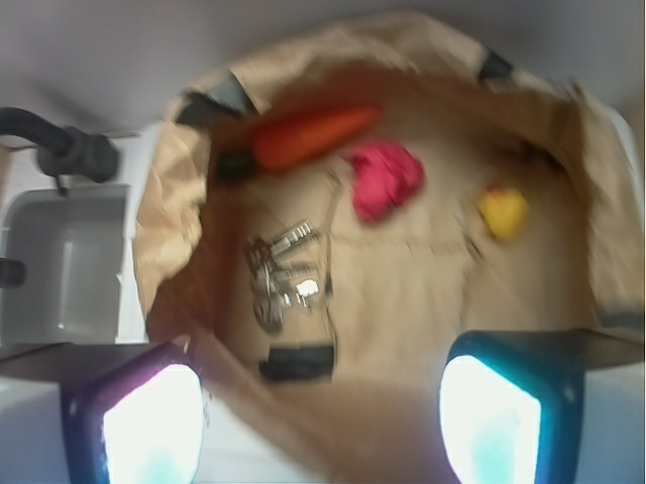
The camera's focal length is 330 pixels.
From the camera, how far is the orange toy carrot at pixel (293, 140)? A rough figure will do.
around 0.24 metres

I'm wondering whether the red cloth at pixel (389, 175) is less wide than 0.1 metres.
yes

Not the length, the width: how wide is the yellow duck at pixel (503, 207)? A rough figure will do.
around 0.03 metres

